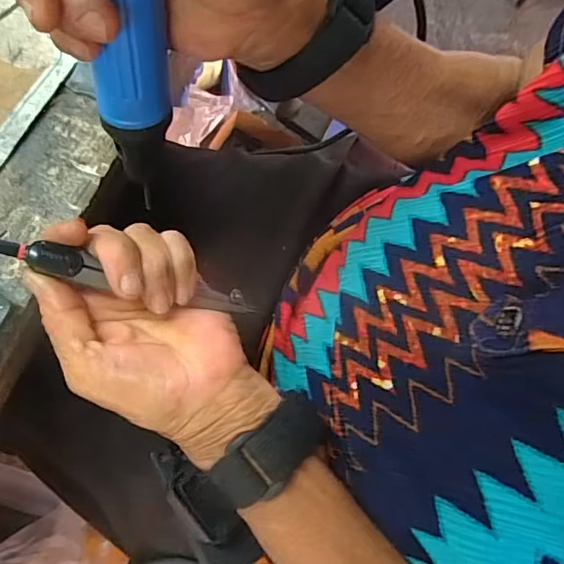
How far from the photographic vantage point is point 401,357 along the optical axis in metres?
0.243

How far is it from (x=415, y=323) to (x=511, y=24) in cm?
135.6

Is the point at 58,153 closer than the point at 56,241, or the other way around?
the point at 56,241

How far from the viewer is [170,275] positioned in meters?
0.222

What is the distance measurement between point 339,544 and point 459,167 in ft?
0.631

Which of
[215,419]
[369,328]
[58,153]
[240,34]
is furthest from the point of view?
[58,153]

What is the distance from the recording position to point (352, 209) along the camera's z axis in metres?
0.395

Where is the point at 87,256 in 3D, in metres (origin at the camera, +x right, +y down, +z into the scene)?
(-0.088, -0.012, 0.219)

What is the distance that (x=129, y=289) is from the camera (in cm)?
21.0

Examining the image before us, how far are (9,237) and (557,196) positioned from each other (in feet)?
0.862

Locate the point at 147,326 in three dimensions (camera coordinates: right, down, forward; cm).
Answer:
(-6.4, 2.1, 23.3)

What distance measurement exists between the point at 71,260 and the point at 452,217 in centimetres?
17.1

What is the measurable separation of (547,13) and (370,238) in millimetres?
1350

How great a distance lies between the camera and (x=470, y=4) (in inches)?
54.38

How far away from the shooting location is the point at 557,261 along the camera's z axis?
199 mm

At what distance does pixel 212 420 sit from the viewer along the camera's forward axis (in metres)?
0.218

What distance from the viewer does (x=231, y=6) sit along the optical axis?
7.12 inches

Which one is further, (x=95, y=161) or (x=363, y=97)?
(x=95, y=161)

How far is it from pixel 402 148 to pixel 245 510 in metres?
0.207

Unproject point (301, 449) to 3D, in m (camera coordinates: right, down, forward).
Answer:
(0.007, 0.073, 0.227)

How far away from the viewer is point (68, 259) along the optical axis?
0.692 ft

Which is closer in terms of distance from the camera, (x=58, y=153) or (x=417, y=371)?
(x=417, y=371)

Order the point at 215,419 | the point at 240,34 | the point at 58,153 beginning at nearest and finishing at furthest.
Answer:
1. the point at 240,34
2. the point at 215,419
3. the point at 58,153
